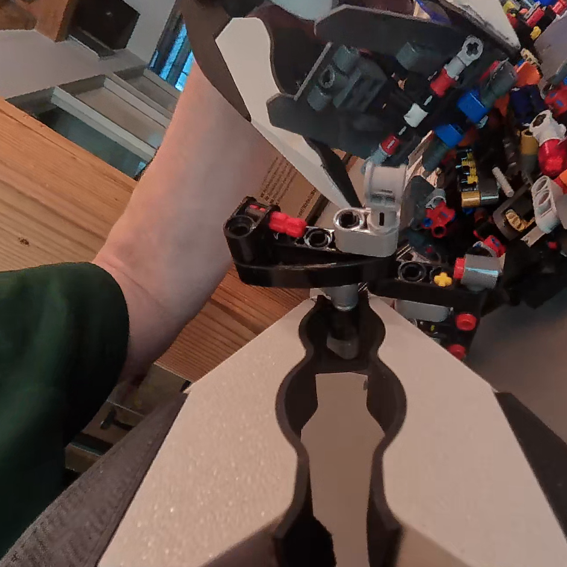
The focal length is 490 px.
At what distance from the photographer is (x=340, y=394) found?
1.028 ft

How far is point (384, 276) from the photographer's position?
0.391ft

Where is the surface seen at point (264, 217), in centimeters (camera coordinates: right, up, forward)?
(-0.3, 1.4, 11.8)

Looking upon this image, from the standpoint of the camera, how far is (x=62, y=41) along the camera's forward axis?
5.33 metres

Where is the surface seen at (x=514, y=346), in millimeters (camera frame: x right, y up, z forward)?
(94, -26, 185)

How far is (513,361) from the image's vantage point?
0.18 meters

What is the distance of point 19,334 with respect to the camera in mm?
350

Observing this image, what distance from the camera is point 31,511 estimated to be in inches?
11.18

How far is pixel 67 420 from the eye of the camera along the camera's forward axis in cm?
35.8

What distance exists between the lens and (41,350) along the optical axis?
1.136 ft

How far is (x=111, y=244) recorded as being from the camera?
0.42 m
